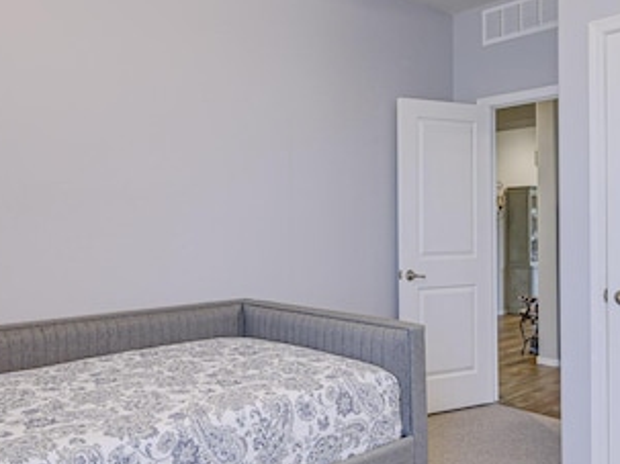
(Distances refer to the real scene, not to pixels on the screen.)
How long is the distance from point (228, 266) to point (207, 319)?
1.19 ft

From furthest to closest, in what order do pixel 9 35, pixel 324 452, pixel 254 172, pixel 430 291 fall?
1. pixel 430 291
2. pixel 254 172
3. pixel 9 35
4. pixel 324 452

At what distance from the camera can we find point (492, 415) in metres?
4.19

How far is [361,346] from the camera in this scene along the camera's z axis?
8.12 feet

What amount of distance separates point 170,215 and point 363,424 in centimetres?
139

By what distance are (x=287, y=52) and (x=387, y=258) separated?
1.44m

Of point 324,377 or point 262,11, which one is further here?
point 262,11

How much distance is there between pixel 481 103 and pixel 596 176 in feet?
5.72

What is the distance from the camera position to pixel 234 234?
3288 mm

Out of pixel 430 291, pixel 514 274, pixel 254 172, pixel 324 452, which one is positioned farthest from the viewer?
pixel 514 274

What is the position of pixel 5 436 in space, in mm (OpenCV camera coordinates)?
(-790, 529, 1577)

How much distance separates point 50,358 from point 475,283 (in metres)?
2.88

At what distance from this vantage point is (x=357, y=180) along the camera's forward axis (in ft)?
12.8

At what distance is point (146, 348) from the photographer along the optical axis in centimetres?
273

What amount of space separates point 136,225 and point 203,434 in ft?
4.43

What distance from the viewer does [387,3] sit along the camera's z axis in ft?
13.5

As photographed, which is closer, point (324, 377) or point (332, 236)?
point (324, 377)

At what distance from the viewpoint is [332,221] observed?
3776mm

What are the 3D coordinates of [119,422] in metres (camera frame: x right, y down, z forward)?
(-0.52, 0.52, 1.70)

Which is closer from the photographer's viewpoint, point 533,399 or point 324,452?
point 324,452

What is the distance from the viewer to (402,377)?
238 centimetres

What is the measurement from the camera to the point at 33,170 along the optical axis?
8.40 feet

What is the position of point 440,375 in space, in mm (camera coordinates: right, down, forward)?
(838, 930, 4177)
